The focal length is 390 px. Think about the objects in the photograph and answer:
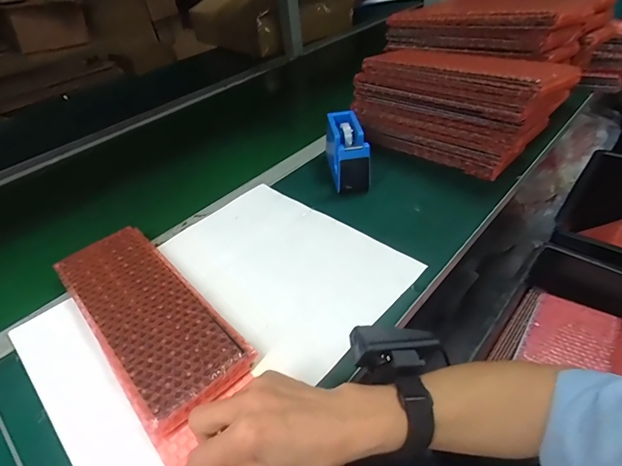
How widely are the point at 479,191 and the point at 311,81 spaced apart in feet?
2.872

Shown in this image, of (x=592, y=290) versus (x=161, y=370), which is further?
(x=592, y=290)

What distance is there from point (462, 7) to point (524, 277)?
21.75 inches

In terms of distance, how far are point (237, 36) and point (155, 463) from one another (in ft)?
3.908

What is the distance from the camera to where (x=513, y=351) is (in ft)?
2.470

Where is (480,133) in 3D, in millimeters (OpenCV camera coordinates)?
(240, -143, 569)

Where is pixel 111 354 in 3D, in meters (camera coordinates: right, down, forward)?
(-0.196, 0.119, 0.373)

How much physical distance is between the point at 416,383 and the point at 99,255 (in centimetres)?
40.2

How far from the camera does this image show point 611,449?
25.8cm

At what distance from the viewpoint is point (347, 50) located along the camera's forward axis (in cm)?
121.3

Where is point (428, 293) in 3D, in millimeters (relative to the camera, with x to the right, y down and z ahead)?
(132, 69, 448)

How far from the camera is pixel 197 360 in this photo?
1.181 ft

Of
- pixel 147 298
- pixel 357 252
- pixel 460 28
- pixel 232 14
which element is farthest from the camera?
pixel 232 14

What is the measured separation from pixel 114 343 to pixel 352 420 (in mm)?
249

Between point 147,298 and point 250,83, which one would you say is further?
point 250,83

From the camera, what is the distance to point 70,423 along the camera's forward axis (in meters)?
0.344

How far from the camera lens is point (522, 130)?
0.532 meters

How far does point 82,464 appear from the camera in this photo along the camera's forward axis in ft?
1.038

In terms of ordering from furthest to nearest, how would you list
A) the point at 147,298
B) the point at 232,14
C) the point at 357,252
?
the point at 232,14, the point at 357,252, the point at 147,298

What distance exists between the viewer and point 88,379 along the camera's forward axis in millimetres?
381

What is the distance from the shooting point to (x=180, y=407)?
0.330 metres

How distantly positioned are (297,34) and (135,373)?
3.588 ft

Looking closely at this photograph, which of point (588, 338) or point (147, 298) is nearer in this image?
point (147, 298)
